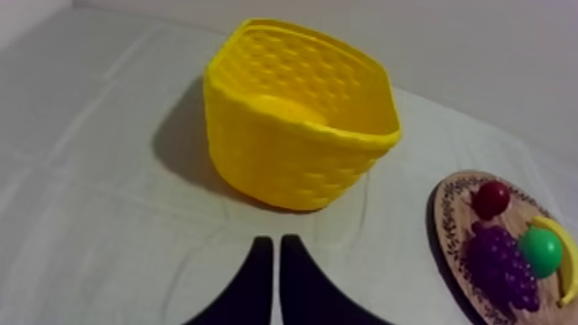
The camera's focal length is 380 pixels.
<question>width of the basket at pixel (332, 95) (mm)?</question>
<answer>172 millimetres.</answer>
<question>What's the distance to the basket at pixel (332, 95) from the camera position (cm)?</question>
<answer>51.3 centimetres.</answer>
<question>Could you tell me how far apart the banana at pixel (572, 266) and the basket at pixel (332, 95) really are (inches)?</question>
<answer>17.3 inches.</answer>
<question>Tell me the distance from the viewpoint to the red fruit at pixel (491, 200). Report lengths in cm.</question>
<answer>45.0 centimetres.</answer>
